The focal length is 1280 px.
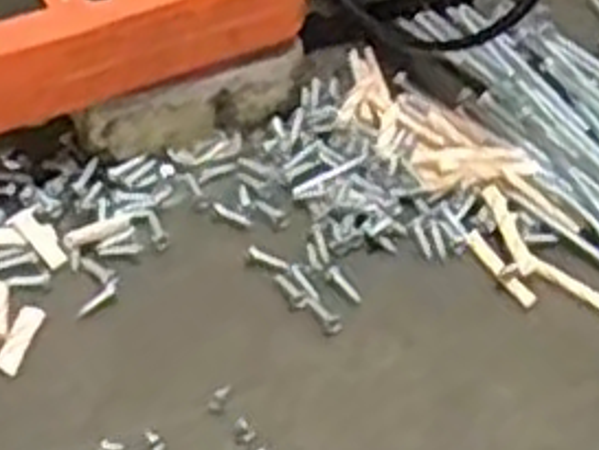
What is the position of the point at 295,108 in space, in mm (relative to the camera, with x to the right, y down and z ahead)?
(-1, -39, 433)

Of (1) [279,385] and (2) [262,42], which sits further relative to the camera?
(2) [262,42]

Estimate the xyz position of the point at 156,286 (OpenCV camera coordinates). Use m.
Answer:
(-0.043, 0.019, 0.387)

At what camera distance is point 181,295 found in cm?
38.5

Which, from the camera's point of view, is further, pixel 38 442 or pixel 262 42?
pixel 262 42

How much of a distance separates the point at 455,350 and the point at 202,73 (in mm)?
118

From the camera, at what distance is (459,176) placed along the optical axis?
41.5 cm

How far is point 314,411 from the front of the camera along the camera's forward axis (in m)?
0.36

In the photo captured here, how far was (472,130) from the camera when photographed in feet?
1.40

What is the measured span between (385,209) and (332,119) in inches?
1.61

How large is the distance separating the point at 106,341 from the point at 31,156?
80 millimetres

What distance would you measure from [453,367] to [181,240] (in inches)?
3.67

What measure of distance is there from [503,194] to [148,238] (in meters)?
0.11

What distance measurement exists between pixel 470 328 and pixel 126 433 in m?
0.11

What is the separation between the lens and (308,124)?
431mm

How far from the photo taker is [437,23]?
0.47m

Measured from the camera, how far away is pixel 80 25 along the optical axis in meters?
0.37

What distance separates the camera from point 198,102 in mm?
413

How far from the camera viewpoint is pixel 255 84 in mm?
420

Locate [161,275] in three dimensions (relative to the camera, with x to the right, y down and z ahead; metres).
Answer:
(-0.042, 0.015, 0.390)
